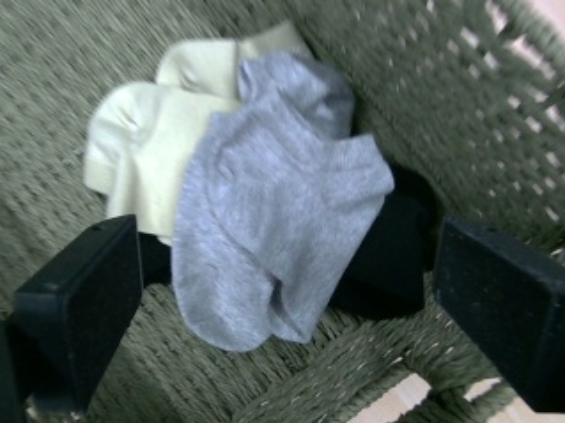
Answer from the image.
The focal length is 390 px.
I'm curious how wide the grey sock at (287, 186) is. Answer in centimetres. approx. 8.8 centimetres
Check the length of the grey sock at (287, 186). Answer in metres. approx. 0.146 metres
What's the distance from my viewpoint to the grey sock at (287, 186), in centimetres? approx. 17.8 centimetres
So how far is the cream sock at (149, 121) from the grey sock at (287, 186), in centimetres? approx. 8.8 centimetres
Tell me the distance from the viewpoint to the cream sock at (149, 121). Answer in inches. approx. 8.3 inches
